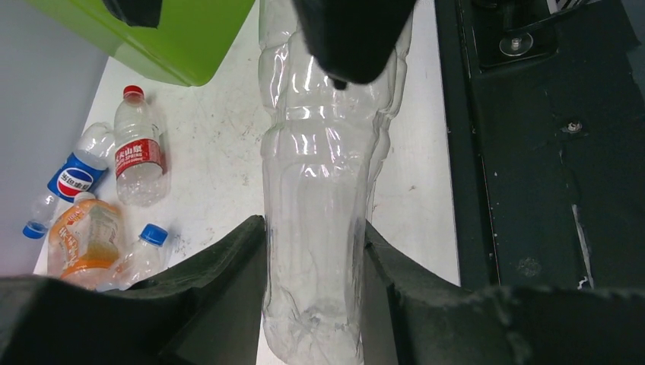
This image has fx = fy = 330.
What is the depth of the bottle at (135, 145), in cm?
47.1
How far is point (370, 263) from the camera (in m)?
0.10
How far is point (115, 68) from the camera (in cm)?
70.6
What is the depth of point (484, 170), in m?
0.31
